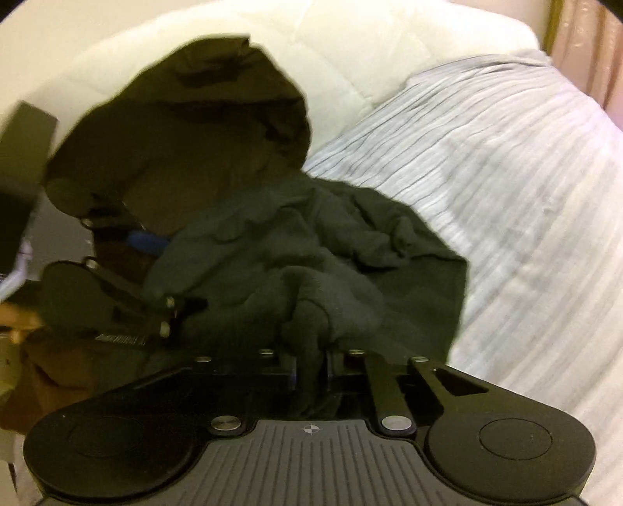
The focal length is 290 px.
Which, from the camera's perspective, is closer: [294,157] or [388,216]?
[388,216]

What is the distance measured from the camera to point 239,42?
21.1 cm

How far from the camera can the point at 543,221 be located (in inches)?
7.03

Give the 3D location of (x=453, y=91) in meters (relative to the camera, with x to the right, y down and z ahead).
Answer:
(0.182, -0.214, 0.279)

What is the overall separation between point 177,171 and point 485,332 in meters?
0.31

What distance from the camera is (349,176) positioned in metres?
0.30

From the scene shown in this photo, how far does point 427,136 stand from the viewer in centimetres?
27.5

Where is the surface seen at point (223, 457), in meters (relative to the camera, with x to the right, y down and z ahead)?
(-0.016, 0.036, 0.043)

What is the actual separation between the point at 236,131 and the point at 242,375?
0.887 ft

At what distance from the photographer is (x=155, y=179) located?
9.89 inches

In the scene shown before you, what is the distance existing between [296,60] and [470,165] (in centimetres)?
21.8

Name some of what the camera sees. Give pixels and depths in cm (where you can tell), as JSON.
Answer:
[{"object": "white quilted duvet", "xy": [351, 47], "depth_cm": 27.7}, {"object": "pink curtain", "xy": [584, 47]}, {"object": "brown garment", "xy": [203, 129], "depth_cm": 26.1}, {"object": "striped bedspread", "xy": [506, 175], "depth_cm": 21.2}, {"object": "black garment", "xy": [312, 253]}]

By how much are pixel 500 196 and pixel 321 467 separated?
0.26 metres

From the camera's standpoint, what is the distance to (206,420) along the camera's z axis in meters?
0.06

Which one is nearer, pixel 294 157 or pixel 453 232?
pixel 453 232

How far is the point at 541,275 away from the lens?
6.65 inches

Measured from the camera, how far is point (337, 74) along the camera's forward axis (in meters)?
0.29

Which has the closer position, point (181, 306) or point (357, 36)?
point (181, 306)
